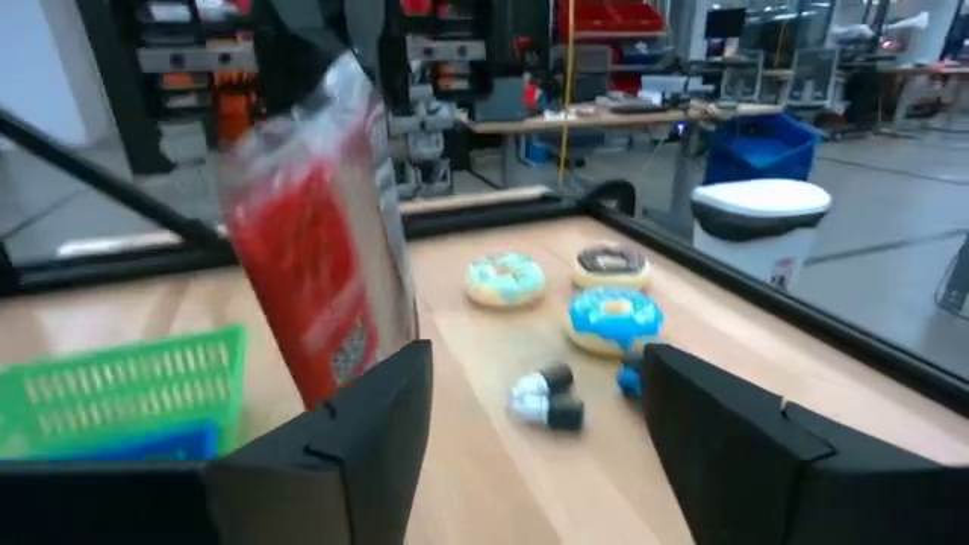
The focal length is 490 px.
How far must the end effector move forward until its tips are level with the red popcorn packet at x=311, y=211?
1.6 in

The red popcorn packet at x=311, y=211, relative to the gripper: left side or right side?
left

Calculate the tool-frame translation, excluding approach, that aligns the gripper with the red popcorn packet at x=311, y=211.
2.4 in left and 0.9 in up

